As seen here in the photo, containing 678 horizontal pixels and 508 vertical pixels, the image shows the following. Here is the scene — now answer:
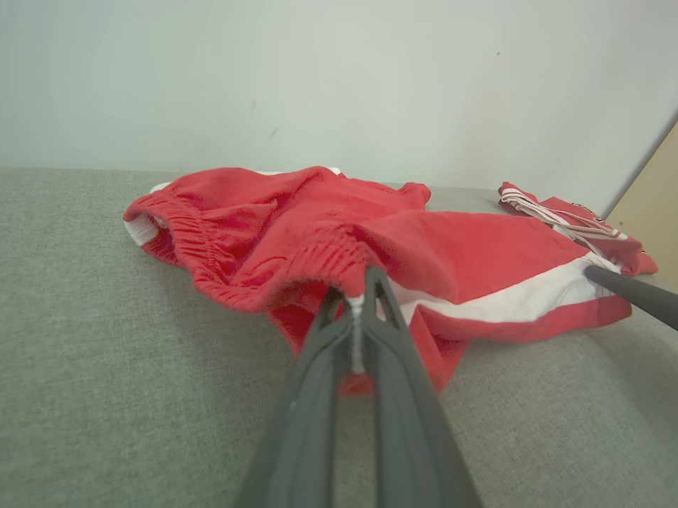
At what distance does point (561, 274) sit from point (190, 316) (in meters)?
0.27

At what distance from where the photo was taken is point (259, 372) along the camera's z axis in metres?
0.17

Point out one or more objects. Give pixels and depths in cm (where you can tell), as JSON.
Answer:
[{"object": "elastic waistband", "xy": [296, 271]}, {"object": "pale wall", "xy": [324, 78], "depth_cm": 51.3}]

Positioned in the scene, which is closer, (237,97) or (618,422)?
(618,422)

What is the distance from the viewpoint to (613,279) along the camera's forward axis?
0.844 feet

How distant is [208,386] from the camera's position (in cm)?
15.3

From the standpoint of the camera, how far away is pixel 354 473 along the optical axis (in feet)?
0.46

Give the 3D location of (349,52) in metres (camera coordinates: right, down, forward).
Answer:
(0.017, -0.297, 0.509)

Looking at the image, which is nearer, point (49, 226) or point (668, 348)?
point (49, 226)

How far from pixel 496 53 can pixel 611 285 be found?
54.2 cm

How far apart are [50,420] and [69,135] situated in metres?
0.41

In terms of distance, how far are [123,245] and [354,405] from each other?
16.8 centimetres

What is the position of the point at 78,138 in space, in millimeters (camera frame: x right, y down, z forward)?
(-314, -139, 417)

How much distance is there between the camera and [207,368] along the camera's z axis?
16.0 centimetres

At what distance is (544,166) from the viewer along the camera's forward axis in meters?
0.87

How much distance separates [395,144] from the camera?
0.64m

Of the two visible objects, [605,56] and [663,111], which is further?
[663,111]

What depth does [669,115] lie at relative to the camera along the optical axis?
99.5 centimetres
